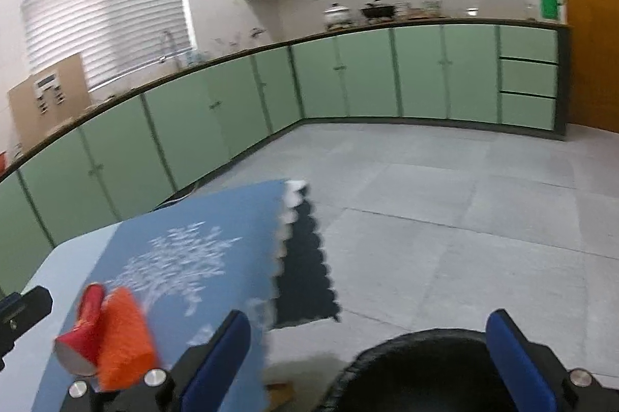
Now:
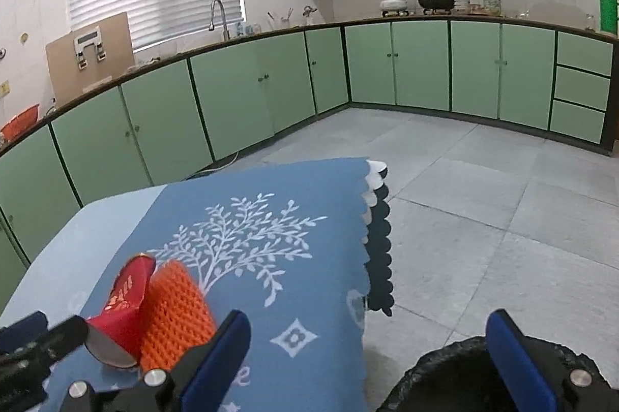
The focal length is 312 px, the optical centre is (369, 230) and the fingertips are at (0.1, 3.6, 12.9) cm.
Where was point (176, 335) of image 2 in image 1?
[124, 347]
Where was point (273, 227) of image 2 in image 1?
[199, 251]
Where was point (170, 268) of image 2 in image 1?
[119, 293]
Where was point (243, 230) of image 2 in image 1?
[177, 256]
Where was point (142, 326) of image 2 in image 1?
[98, 341]
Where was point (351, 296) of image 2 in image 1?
[253, 303]
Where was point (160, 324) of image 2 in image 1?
[112, 339]
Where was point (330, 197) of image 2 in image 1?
[247, 220]
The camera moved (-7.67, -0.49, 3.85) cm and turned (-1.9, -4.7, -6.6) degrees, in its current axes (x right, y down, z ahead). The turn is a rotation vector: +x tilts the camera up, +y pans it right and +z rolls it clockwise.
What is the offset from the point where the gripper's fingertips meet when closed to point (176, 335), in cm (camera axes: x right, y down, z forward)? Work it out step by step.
Match in image 1: (124, 347)
Lens distortion: too large to triangulate
Estimated depth ≈ 17.6 cm
Right of the camera ≈ -13.3 cm
Down from the camera ≈ 7.3 cm
From the fingertips = (right, down, depth) - fingertips = (-13.3, 7.3, 17.6) - (0.1, 3.6, 12.9) = (-13.4, 3.7, 4.7) cm
Between the fingers? no
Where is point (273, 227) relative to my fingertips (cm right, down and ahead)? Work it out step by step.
Match in image 1: (199, 251)
Lens distortion: too large to triangulate
Estimated depth ≈ 31.1 cm
Right of the camera ≈ -9.9 cm
Down from the camera ≈ -0.3 cm
From the fingertips = (right, down, depth) - fingertips = (-9.9, -0.3, 31.1) - (0.1, 3.6, 12.9) = (-10.0, -3.9, 18.2) cm
Between the fingers? no
